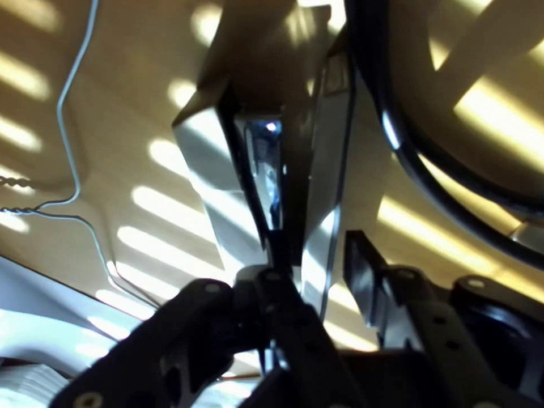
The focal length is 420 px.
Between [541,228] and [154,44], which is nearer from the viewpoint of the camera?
[154,44]

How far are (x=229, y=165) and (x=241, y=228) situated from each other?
1.07 inches

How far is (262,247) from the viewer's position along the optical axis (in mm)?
162

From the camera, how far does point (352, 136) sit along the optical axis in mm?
175

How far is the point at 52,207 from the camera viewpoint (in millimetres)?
209

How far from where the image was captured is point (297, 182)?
0.186 metres

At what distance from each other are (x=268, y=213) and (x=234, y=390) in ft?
0.625

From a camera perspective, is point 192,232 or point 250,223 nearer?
point 250,223

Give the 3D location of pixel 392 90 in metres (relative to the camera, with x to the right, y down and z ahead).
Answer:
(0.043, -0.041, 0.154)

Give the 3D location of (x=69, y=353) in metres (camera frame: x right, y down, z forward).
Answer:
(-0.146, 0.108, 0.289)

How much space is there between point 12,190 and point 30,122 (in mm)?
46

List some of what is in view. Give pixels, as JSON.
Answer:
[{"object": "thin twisted wire", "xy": [63, 132]}]

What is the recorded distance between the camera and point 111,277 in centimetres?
24.0

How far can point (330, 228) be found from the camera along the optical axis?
0.549 ft

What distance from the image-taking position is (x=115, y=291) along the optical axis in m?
0.247

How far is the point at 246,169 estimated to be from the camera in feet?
0.494

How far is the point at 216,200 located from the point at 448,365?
9.5 centimetres
